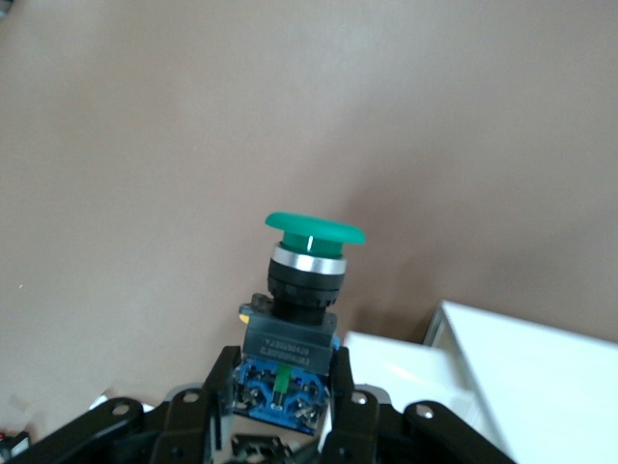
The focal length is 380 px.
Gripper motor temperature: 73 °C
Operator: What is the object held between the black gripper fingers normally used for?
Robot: It is pressed by hand to switch an electrical circuit, such as to start a machine.
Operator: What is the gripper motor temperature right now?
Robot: 73 °C
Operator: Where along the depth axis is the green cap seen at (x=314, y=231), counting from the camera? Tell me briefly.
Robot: The green cap seen at (x=314, y=231) sits about 5.5 inches away.
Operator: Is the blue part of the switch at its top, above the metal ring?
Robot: No, it's at the bottom.
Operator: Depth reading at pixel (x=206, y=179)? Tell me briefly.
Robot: 16.8 inches.
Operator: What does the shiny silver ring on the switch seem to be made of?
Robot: Metal, or metal-coated plastic.
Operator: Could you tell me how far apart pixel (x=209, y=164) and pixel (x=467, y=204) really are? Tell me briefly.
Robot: 11.4 inches or so.
